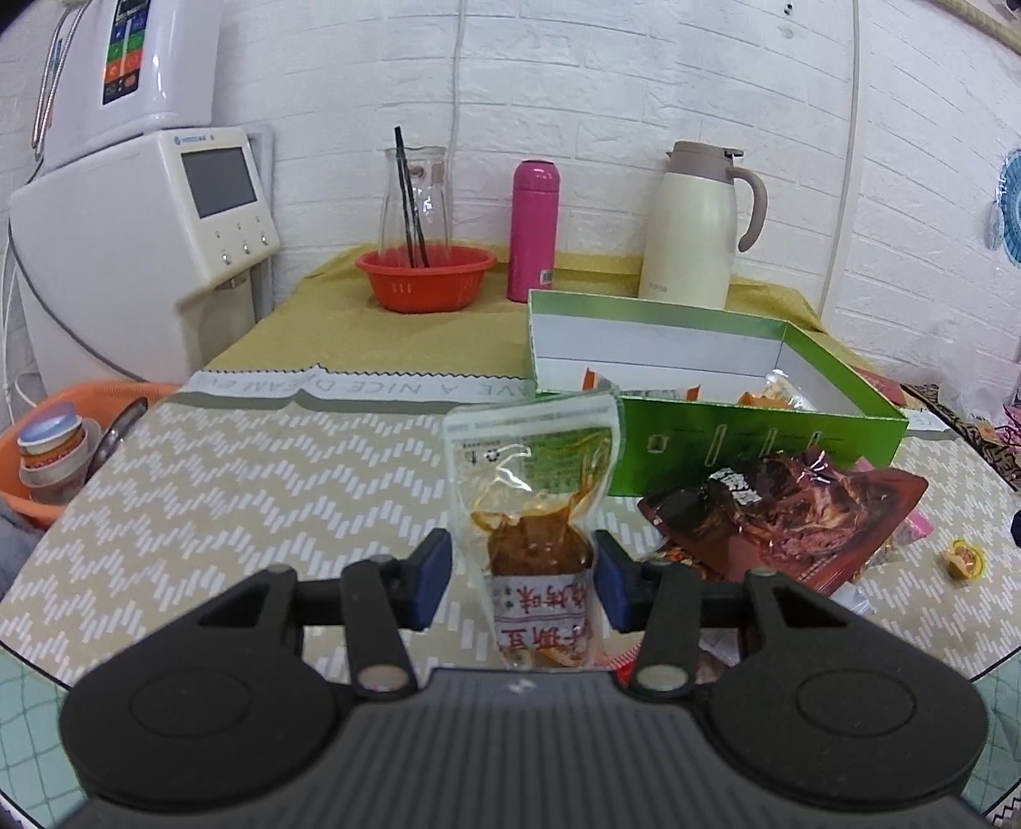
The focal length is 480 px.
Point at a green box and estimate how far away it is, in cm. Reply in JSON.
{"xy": [643, 344], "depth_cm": 45.6}
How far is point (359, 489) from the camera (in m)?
0.277
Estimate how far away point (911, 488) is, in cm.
16.2
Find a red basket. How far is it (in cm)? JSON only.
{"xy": [402, 289], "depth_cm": 54.5}
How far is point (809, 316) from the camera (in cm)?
69.9
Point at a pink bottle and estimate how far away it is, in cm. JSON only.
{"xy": [536, 180], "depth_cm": 56.7}
